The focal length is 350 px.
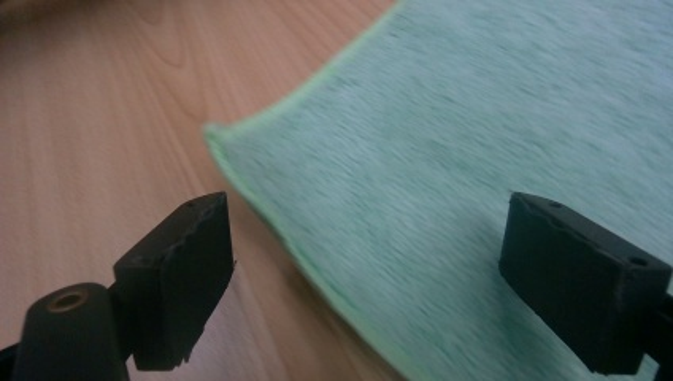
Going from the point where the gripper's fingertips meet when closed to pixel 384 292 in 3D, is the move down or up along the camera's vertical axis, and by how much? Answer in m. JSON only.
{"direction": "down", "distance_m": 0.027}

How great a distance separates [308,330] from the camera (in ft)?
0.36

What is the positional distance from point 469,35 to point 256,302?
143 millimetres

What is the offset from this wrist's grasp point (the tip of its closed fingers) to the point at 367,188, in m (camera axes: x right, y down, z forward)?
(0.003, -0.007, 0.016)

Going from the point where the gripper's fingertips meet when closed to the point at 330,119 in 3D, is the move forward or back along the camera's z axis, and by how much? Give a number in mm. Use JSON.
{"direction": "forward", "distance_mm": 32}

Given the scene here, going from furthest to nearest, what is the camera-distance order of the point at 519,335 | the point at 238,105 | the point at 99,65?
the point at 99,65
the point at 238,105
the point at 519,335

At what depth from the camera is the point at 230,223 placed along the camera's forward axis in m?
0.13

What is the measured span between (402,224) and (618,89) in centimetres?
10.0

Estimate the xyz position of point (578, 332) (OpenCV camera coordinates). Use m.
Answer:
(0.048, 0.028, 0.068)

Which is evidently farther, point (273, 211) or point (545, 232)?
point (273, 211)

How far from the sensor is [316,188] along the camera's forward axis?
132 millimetres

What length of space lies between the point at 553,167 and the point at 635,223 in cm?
2.9

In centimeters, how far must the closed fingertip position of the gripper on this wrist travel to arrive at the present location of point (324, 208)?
2.0

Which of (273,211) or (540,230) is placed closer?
(540,230)

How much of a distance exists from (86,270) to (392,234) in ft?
0.38

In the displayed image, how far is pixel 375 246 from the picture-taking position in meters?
0.12

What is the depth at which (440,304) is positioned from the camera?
10.9 centimetres

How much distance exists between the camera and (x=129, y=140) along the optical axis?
0.509 feet

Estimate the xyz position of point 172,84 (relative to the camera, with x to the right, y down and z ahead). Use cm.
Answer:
(-7.9, -5.1, 16.6)

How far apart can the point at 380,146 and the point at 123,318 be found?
3.95 inches

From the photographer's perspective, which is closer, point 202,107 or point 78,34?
point 202,107

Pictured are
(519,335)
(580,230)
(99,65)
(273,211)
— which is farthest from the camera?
(99,65)

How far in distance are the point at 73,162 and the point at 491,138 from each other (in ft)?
0.58

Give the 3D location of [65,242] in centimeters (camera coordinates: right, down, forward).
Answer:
(-10.8, 2.1, 13.7)

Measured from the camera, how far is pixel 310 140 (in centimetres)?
14.1

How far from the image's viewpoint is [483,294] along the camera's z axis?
108 mm

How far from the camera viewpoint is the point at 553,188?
11.9cm
